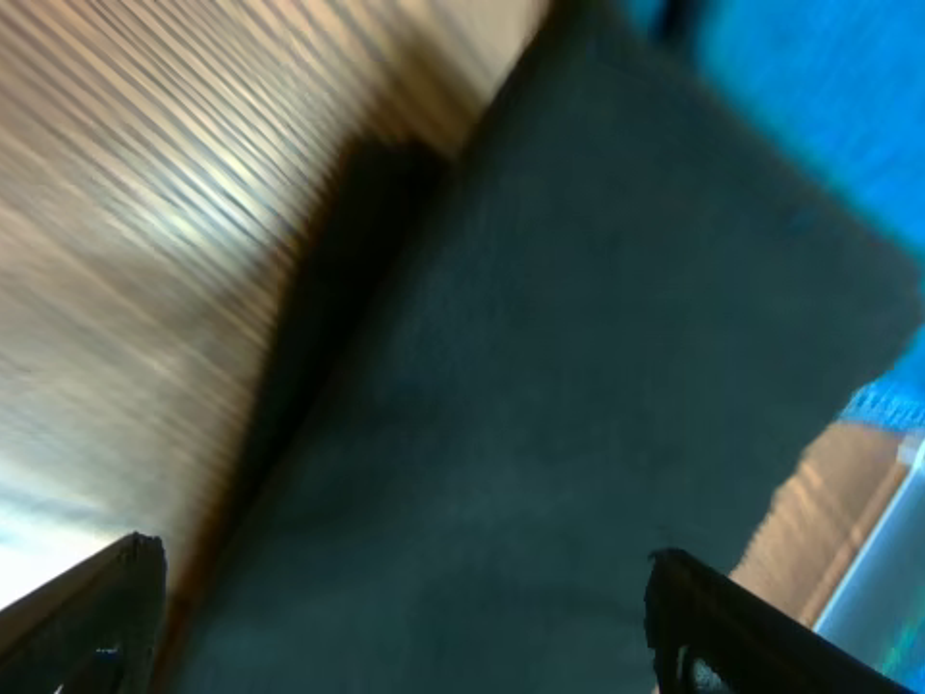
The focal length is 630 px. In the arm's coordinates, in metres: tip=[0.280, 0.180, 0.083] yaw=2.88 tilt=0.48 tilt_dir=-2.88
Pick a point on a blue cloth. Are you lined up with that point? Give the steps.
Blue cloth: pixel (873, 80)
Going straight down, the gripper lands at: (319, 468)
Offset right in the image ~ 0.168 m
Offset up in the image ~ 0.093 m
Image right, in the arm's axes = (cos(yaw), sin(yaw)) = (cos(2.88), sin(2.88)) = (-0.966, 0.259)
Image up, in the arm's axes = (-sin(yaw), cos(yaw)) = (-0.259, -0.966)
Move = offset right * image right + offset up * image up = 0.168 * (-0.966, 0.259) + 0.093 * (-0.259, -0.966) = (-0.186, -0.046) m
Target = tip + move = (0.280, 0.180) + (-0.186, -0.046) = (0.094, 0.134) m
Distance to move = sqrt((-0.186)**2 + (-0.046)**2) = 0.192 m
Lined up (within 0.02 m)? 0.192 >= 0.02, so no
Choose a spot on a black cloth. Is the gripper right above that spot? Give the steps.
Black cloth: pixel (642, 309)
Going straight down, the gripper lands at: (319, 468)
Offset right in the image ~ 0.068 m
Offset up in the image ~ 0.034 m
Image right, in the arm's axes = (cos(yaw), sin(yaw)) = (cos(2.88), sin(2.88)) = (-0.966, 0.259)
Image up, in the arm's axes = (-sin(yaw), cos(yaw)) = (-0.259, -0.966)
Move = offset right * image right + offset up * image up = 0.068 * (-0.966, 0.259) + 0.034 * (-0.259, -0.966) = (-0.074, -0.015) m
Target = tip + move = (0.280, 0.180) + (-0.074, -0.015) = (0.206, 0.165) m
Distance to move = sqrt((-0.074)**2 + (-0.015)**2) = 0.076 m
Lined up (within 0.02 m)? 0.076 >= 0.02, so no
